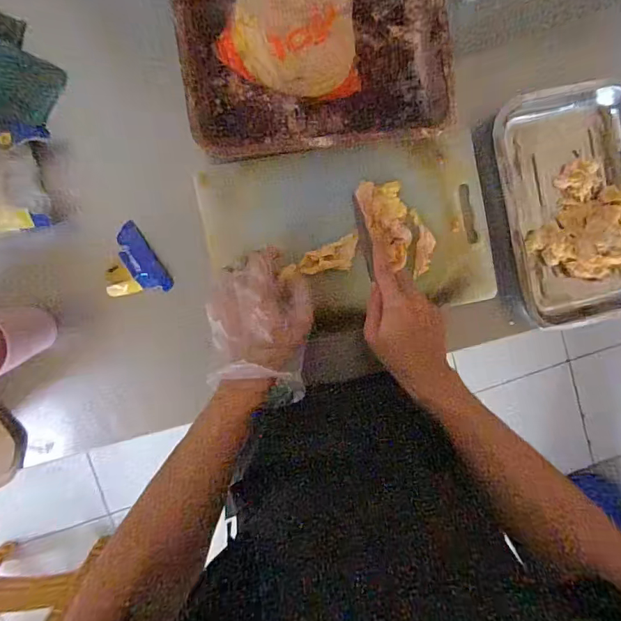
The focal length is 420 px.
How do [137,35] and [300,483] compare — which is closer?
[300,483]

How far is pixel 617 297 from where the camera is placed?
0.550 metres

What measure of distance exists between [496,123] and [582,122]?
124mm

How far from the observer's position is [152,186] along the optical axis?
83.0cm

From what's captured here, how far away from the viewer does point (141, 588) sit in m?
0.348

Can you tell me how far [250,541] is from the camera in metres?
0.409

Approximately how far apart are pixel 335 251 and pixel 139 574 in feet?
1.177

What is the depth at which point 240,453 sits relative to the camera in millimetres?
435

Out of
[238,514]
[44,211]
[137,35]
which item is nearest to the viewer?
[238,514]

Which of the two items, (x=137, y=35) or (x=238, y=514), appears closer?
(x=238, y=514)

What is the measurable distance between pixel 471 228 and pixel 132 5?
666 mm

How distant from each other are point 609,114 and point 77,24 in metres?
0.795

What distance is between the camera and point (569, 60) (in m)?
0.539

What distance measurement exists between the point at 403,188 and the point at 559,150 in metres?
0.218

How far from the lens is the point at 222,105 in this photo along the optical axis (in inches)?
19.53

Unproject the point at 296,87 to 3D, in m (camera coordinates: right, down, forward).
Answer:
(-0.014, -0.252, 0.456)

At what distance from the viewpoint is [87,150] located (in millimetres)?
734

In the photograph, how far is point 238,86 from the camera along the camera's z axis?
0.493 m

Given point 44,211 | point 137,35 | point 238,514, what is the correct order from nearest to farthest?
1. point 238,514
2. point 44,211
3. point 137,35

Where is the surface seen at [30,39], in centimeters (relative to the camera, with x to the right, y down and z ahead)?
(-40.8, -40.0, 61.7)

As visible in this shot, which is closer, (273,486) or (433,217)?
(273,486)

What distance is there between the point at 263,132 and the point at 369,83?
148mm

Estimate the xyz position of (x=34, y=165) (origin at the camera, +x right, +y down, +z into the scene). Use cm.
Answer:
(-30.7, -16.5, 48.2)
